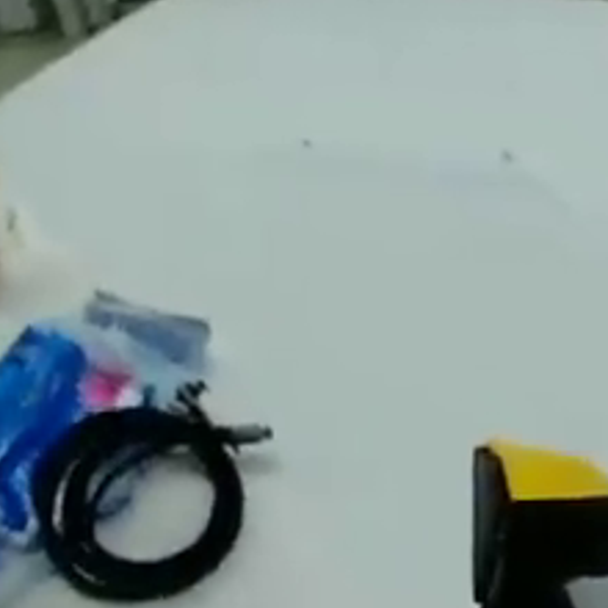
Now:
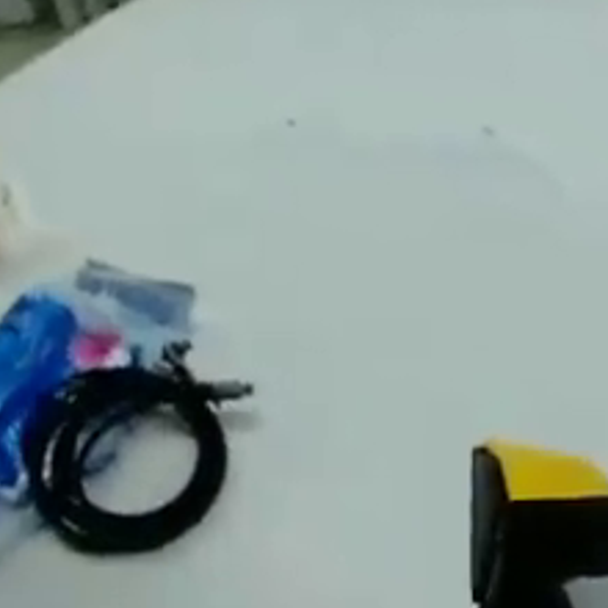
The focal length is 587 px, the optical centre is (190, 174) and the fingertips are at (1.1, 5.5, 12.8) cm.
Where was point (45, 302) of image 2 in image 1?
[53, 338]
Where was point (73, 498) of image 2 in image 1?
[84, 545]
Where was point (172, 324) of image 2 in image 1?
[187, 362]
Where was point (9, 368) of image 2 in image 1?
[16, 406]
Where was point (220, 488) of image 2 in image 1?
[236, 536]
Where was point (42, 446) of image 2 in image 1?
[53, 488]
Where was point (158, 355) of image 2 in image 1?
[172, 395]
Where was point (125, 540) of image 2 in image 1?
[139, 587]
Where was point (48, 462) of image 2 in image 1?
[58, 506]
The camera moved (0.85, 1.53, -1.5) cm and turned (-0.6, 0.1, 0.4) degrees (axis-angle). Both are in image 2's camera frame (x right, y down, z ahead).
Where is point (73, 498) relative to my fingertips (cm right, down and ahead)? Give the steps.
Same point in image 1: (84, 545)
Lens distortion: too large to triangulate
Depth: about 26.4 cm
Right of the camera: about -6.0 cm
Down from the camera: about 16.6 cm
From the fingertips = (right, down, depth) - fingertips = (-6.0, 16.6, 26.4) - (1.1, 5.5, 12.8) = (-7.1, 11.1, 13.6) cm
Is that point where the fingertips would close? no
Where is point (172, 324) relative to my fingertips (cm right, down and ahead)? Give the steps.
Same point in image 1: (187, 362)
Lens distortion: too large to triangulate
Depth: about 36.7 cm
Right of the camera: about -1.1 cm
Down from the camera: about 9.6 cm
From the fingertips = (right, down, depth) - fingertips = (-1.1, 9.6, 36.7) - (1.1, 5.5, 12.8) = (-2.2, 4.1, 23.9) cm
Is that point where the fingertips would close? no
